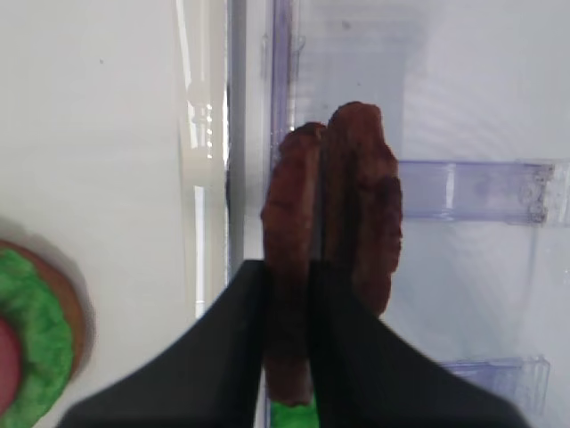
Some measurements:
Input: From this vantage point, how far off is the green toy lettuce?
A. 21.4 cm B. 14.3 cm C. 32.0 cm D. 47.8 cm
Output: A
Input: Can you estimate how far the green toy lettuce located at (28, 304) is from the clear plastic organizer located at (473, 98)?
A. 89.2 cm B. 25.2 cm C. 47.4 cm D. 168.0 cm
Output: B
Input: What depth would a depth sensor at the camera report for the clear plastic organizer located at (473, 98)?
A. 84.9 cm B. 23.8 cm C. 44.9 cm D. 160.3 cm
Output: B
